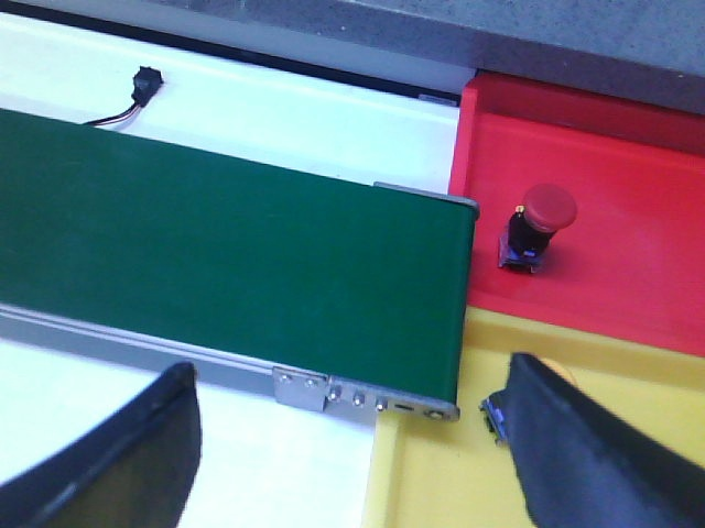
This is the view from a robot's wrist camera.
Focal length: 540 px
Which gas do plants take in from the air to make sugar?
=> Carbon dioxide
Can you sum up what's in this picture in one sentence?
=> A green conveyor belt sits on a white surface beside a red tray and a yellow tray, each holding a small button-like part, with a dark cable connector behind the belt and two dark gripper fingers in the foreground.
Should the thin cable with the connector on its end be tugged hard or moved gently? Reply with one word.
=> Gently
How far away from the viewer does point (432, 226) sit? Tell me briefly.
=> Somewhere near 38.0cm.
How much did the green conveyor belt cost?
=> I can't tell its price from a photo.
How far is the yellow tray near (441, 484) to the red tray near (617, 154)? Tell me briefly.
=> Roughly 35.3cm.
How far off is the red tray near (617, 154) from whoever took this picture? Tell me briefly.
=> 52.0cm from the camera.
